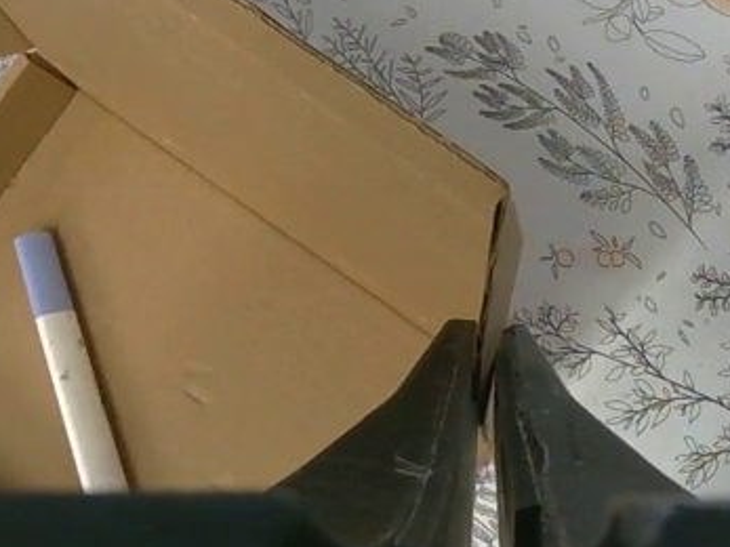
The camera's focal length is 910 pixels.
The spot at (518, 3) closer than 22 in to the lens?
yes
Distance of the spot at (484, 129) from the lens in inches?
around 11.7 in
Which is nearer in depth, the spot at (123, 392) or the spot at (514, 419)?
the spot at (514, 419)
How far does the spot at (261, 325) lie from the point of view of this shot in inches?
around 12.2 in
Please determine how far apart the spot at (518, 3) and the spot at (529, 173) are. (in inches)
around 2.3 in
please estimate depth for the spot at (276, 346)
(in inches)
around 12.1 in
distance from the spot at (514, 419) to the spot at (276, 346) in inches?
around 8.3 in
